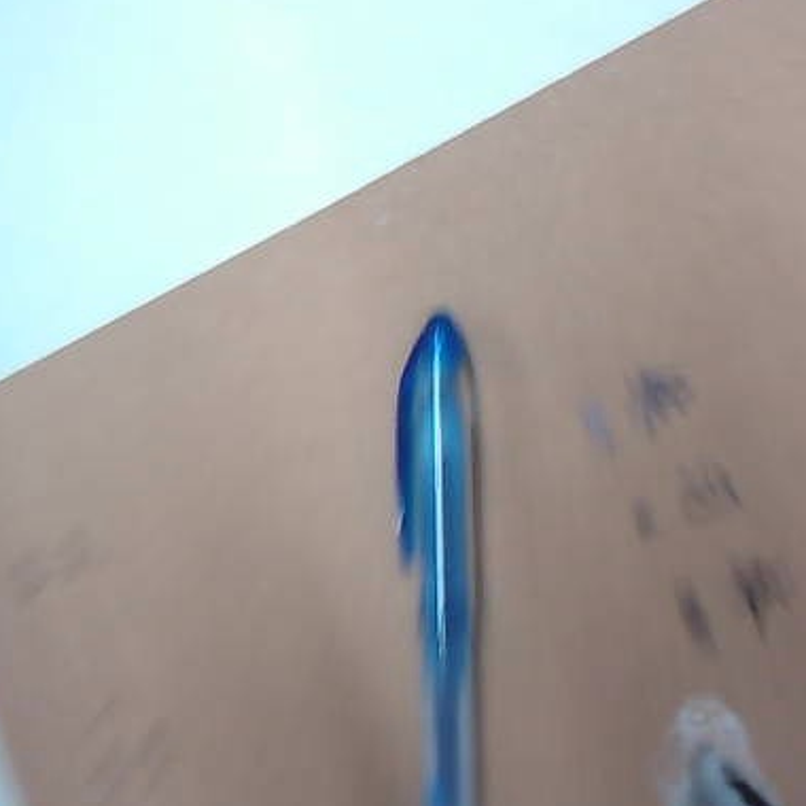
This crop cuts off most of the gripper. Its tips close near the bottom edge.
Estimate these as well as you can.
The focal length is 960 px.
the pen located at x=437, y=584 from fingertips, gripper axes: right: 1.5 cm, down: 5.5 cm, forward: 8.6 cm
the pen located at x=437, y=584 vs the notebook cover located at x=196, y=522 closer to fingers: pen
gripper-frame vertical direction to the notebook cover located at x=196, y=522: down
